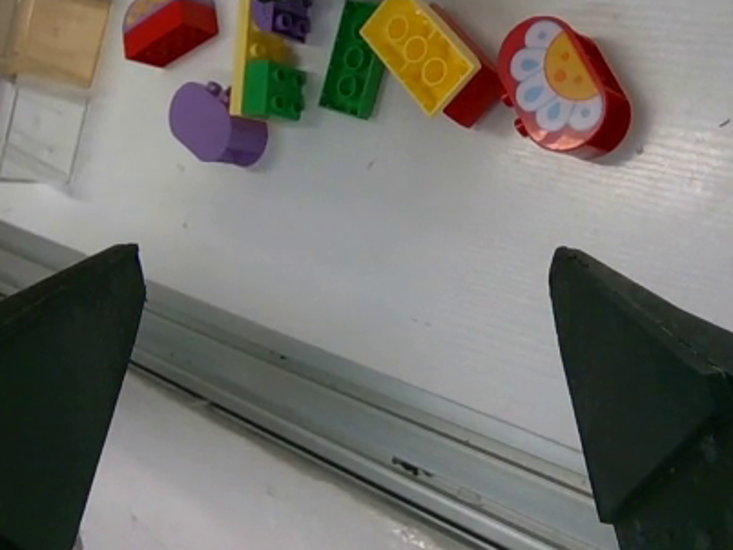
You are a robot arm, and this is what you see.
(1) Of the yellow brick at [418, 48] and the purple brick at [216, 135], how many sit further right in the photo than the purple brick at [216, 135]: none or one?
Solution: One.
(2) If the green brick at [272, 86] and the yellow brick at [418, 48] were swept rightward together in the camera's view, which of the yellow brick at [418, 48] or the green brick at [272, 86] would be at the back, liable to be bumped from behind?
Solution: The green brick.
